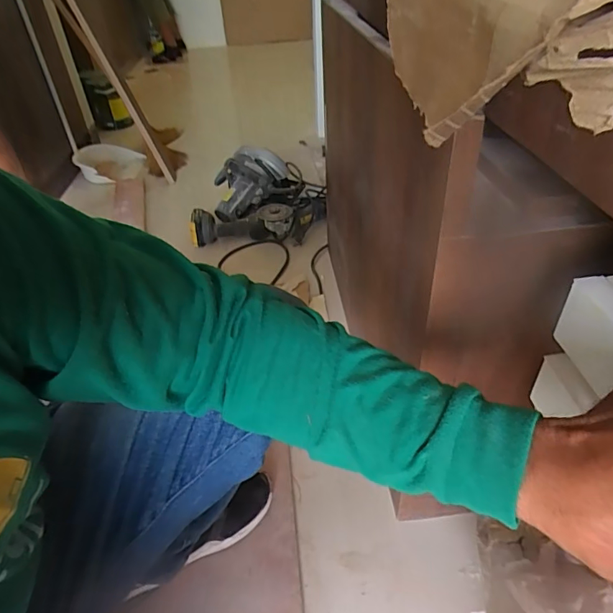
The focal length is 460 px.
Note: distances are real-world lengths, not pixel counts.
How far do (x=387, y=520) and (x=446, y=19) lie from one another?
2.251ft

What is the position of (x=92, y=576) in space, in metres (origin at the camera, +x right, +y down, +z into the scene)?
(-0.181, 0.229, 0.389)

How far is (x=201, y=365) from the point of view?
0.318m

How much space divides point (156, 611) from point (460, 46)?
70.7 cm

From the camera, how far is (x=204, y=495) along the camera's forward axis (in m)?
0.433

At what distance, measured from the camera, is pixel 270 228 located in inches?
51.43

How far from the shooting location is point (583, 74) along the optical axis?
0.134m

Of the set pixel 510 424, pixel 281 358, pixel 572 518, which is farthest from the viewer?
pixel 281 358

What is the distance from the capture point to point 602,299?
0.968 ft

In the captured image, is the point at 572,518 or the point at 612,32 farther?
the point at 572,518

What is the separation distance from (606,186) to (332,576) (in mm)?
611

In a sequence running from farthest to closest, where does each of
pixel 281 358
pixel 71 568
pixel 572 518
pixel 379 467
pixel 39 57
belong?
pixel 39 57
pixel 71 568
pixel 281 358
pixel 379 467
pixel 572 518

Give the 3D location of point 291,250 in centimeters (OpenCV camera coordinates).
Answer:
(-4.4, -16.1, 132.5)

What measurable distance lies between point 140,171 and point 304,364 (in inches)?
68.26

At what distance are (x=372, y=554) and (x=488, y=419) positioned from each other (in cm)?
51.7

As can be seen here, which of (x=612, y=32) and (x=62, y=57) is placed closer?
(x=612, y=32)

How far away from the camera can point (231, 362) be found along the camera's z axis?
12.46 inches

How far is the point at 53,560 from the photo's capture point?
0.380 metres

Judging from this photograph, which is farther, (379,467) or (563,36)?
(379,467)

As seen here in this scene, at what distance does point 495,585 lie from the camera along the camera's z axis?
385 millimetres

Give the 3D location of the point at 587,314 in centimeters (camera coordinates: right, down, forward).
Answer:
(18.6, 0.5, 30.3)

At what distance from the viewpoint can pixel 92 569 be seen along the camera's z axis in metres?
0.388

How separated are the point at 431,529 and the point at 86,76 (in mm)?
2196
